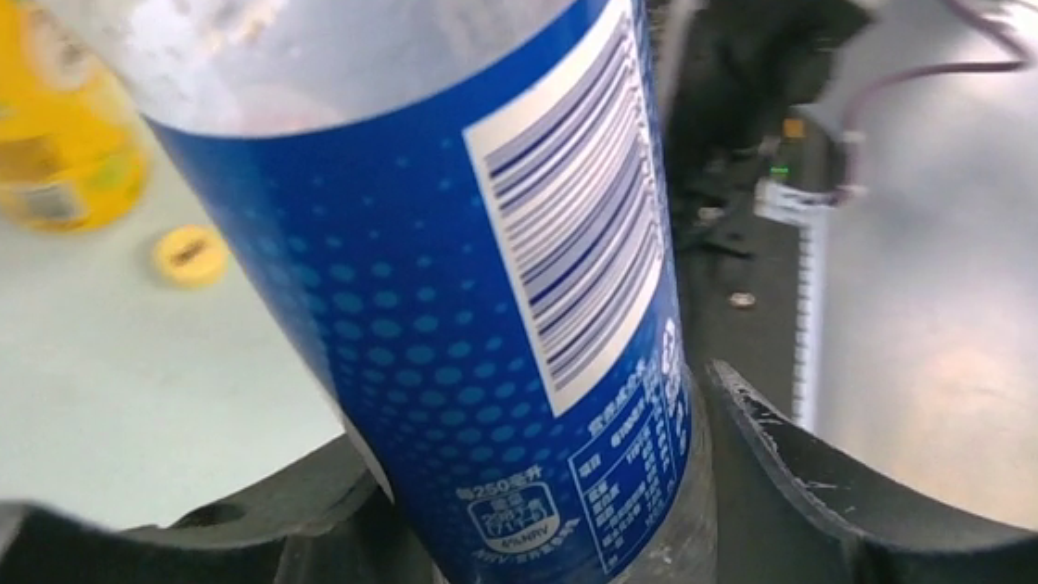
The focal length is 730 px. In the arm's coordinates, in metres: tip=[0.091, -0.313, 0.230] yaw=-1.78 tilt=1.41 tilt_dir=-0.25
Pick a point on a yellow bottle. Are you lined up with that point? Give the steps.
Yellow bottle: at (54, 115)
Where the gripper would land if it went straight down: (460, 555)
Offset right in the image ≈ -0.184 m
Offset up in the image ≈ 0.143 m
Image right, in the arm's axes = (cos(yaw), sin(yaw)) = (cos(-1.78), sin(-1.78)) = (-0.208, -0.978)
Image up, in the arm's axes = (-sin(yaw), cos(yaw)) = (0.978, -0.208)
Move = offset right * image right + offset up * image up = -0.184 * (-0.208, -0.978) + 0.143 * (0.978, -0.208) = (0.178, 0.150) m
New position = tip + move = (0.091, -0.313) + (0.178, 0.150) = (0.269, -0.163) m
Length of the move = sqrt(0.178^2 + 0.150^2) = 0.233 m
Lined up (within 0.02 m)? 0.233 >= 0.02, so no
